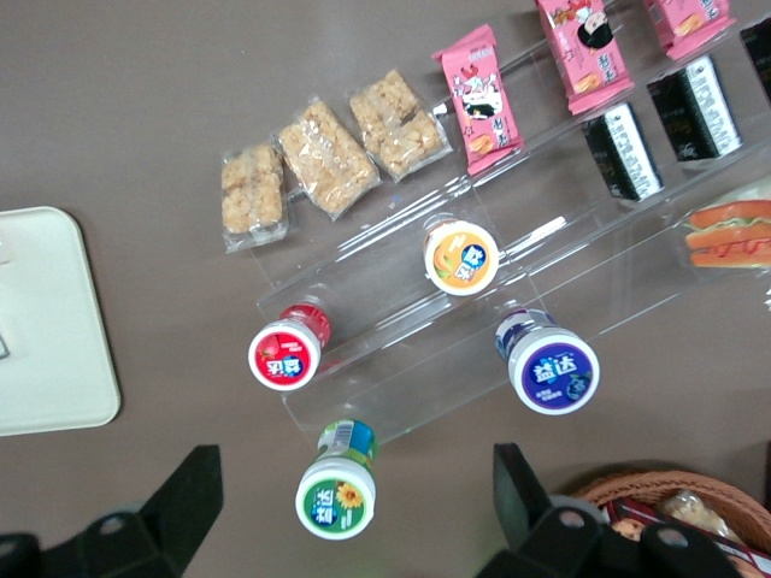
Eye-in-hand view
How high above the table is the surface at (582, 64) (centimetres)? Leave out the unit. 6.8
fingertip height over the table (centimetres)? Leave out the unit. 37.6
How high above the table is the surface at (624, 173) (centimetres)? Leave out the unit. 14.2
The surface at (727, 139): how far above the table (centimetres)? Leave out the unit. 14.5
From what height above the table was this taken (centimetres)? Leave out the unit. 51.7
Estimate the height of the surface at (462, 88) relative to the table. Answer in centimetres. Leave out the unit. 6.8
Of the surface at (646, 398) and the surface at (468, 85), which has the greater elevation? surface at (468, 85)
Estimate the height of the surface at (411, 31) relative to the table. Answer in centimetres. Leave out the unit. 0.0
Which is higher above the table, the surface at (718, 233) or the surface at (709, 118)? surface at (718, 233)
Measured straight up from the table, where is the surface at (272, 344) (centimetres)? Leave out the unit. 17.2
